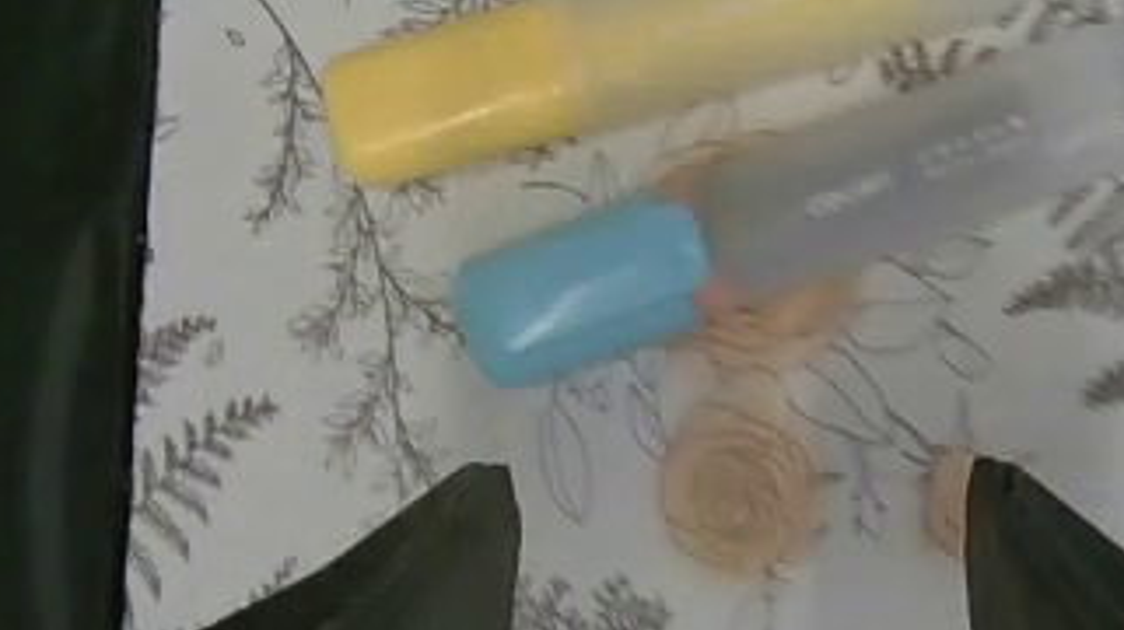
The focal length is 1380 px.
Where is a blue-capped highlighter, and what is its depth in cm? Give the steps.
Position in the image: (940, 162)
Edges: (777, 136), (828, 274)
Size in the image = sqrt((828 - 777)^2 + (274 - 136)^2) = 147 px
Physical size ≈ 2.5 cm
Distance = focal length * physical size / size in the image = 1380 * 2.5 / 147 = 23.5 cm
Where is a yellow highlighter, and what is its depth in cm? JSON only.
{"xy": [653, 40], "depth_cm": 22.2}
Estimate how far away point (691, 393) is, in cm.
23.5
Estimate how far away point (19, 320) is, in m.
0.260
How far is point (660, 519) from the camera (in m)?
0.236
